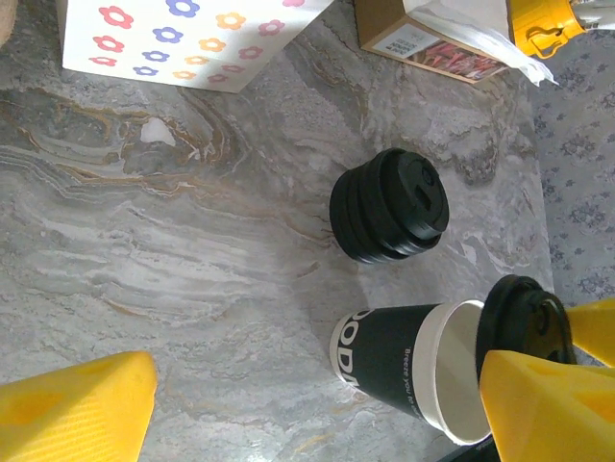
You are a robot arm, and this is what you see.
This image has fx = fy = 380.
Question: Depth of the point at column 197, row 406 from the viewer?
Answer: Estimated at 24.0 centimeters.

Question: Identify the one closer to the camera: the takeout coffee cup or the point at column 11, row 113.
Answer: The point at column 11, row 113 sits closer.

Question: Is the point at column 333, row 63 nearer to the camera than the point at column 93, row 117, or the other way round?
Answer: It's the point at column 93, row 117.

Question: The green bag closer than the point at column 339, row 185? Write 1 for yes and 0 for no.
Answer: The camera can't see the green bag from here.

